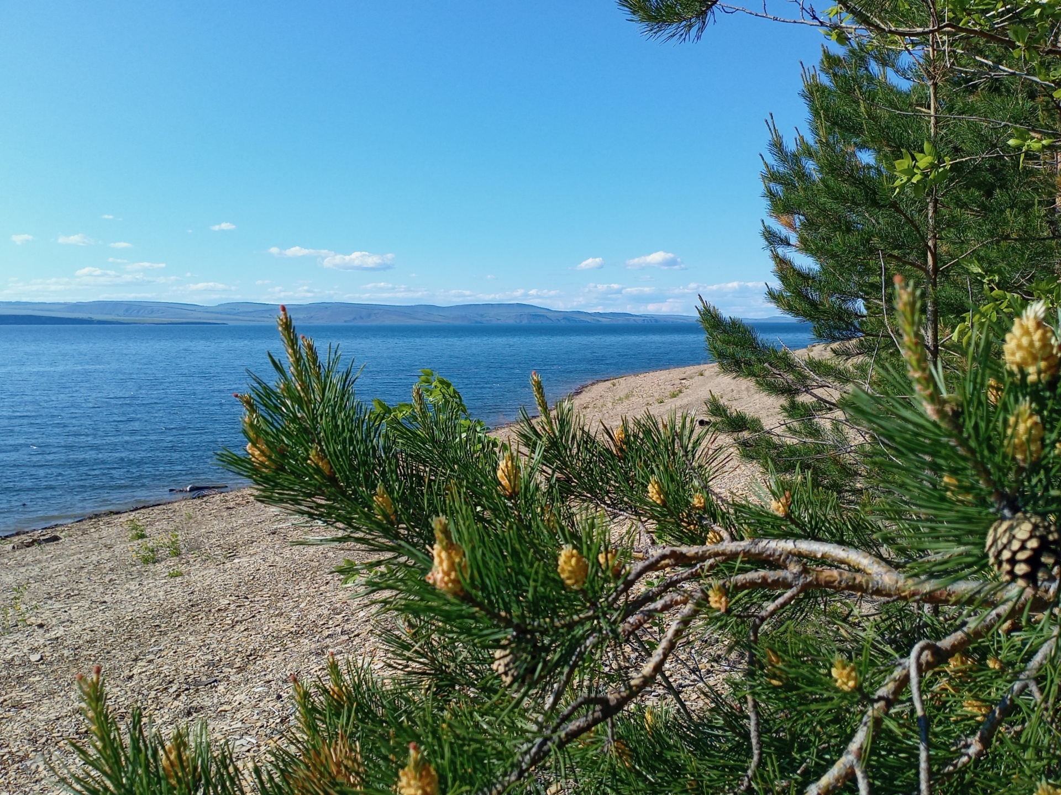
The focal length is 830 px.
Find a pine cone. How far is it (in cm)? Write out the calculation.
Position in the image: (446, 561)
Edge pixels: (440, 516), (451, 595)
Apparent size = sqrt((451 - 440)^2 + (595 - 516)^2) = 80 px
Physical size: about 3.3 cm
Distance from the camera = focal length * physical size / apparent size = 830 * 3.3 / 80 = 34.2 cm
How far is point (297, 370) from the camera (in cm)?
45.0
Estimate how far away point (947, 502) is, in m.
0.317
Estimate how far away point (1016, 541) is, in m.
0.289
